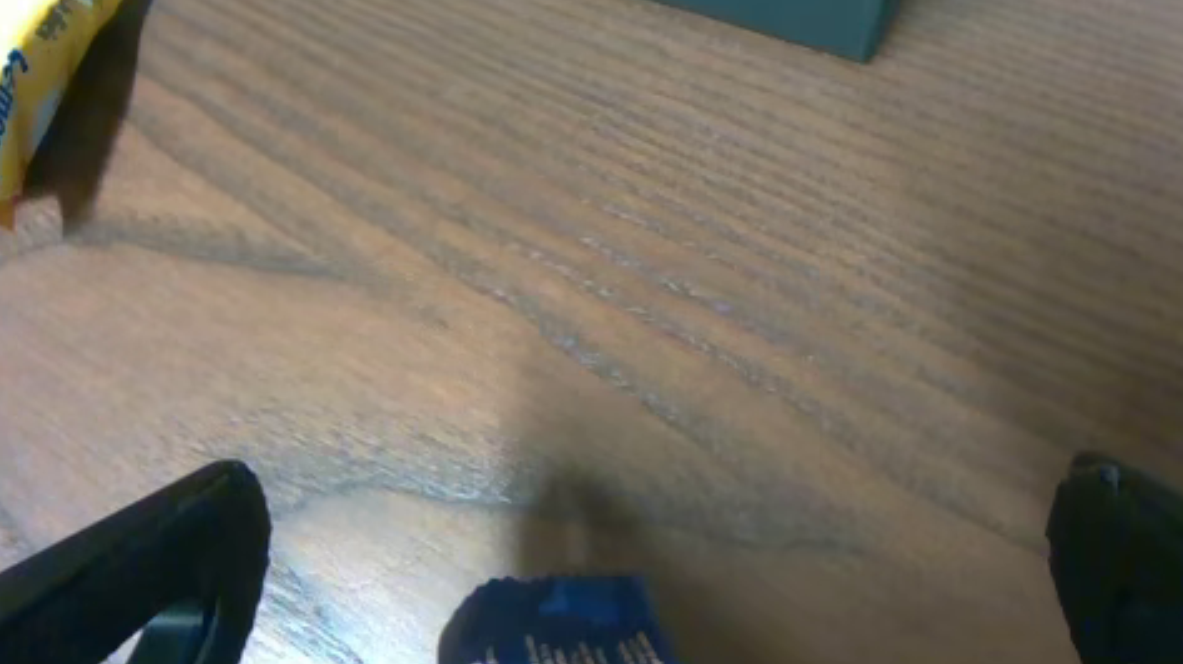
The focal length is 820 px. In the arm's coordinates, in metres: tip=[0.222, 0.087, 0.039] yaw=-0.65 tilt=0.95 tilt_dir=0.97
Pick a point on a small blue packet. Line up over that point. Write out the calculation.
Small blue packet: pixel (562, 625)
Where the gripper would land: (671, 572)
Offset right in the image ≈ -0.016 m
Offset up in the image ≈ -0.009 m
Image right, in the arm's axes = (cos(yaw), sin(yaw)) = (cos(-0.65), sin(-0.65)) = (0.796, -0.605)
Image up, in the arm's axes = (-sin(yaw), cos(yaw)) = (0.605, 0.796)
Move = offset right × image right + offset up × image up = -0.016 × (0.796, -0.605) + (-0.009) × (0.605, 0.796) = (-0.018, 0.003) m
Target = tip + move = (0.222, 0.087) + (-0.018, 0.003) = (0.204, 0.090) m
Length of the move = √((-0.018)² + 0.003²) = 0.018 m
Lined up already (within 0.02 m)? 0.018 < 0.02, so yes
